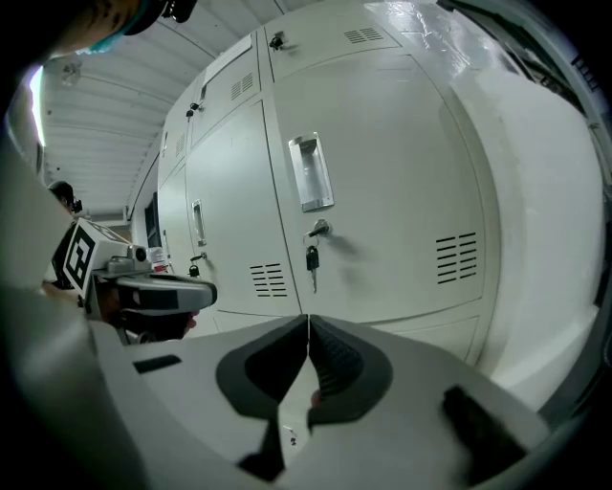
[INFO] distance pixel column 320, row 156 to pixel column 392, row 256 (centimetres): 16.7
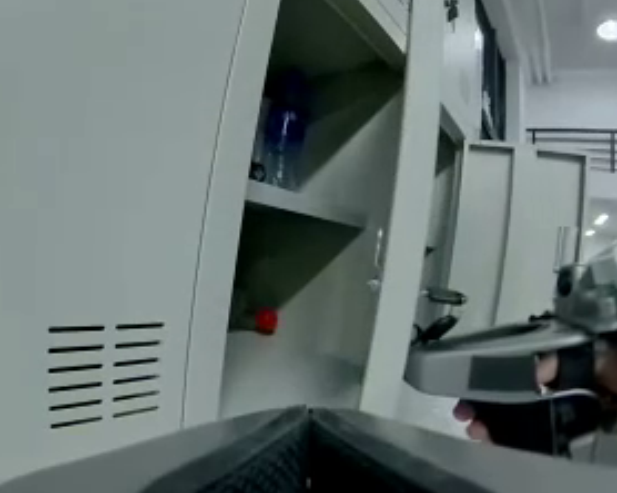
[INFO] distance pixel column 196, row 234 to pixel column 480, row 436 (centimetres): 23.0
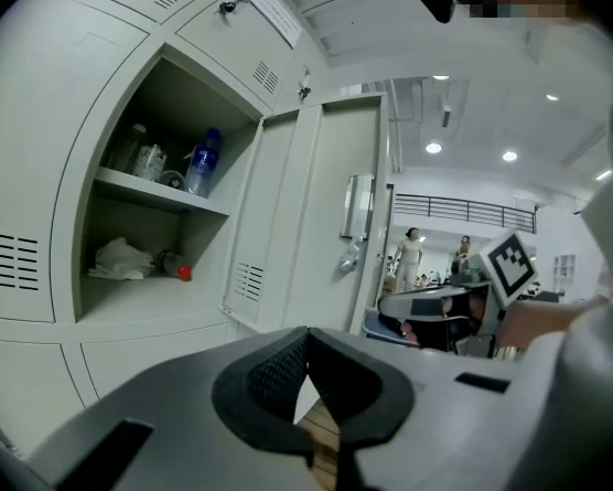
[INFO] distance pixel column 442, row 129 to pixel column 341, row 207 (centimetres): 569.9
